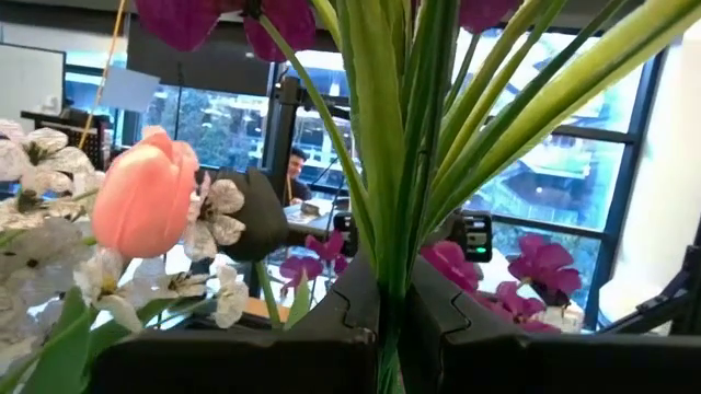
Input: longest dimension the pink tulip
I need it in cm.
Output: 4.8
